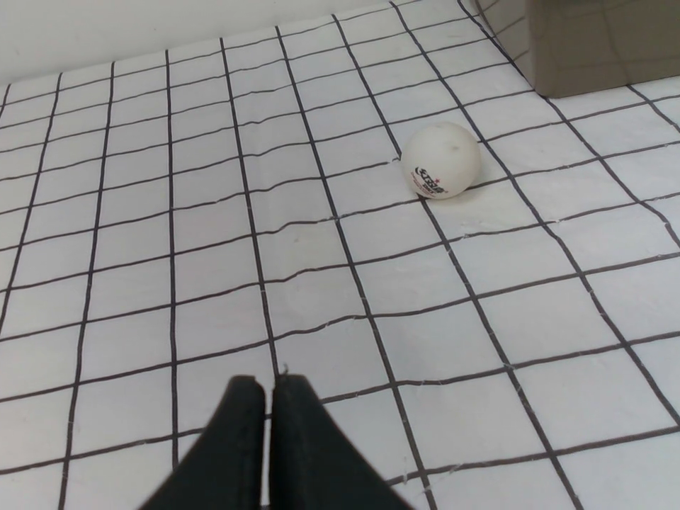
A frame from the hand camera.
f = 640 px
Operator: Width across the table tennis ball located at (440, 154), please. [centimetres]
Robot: 3.8
